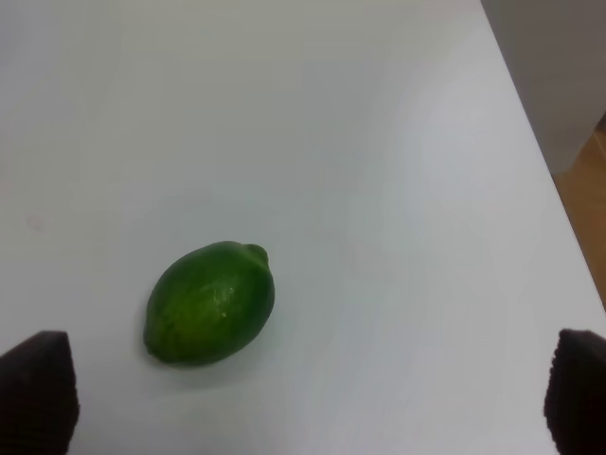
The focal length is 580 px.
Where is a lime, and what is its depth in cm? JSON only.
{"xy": [211, 302], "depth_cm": 33.5}
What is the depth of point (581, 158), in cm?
148.0
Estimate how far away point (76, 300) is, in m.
0.402
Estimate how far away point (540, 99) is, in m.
1.165
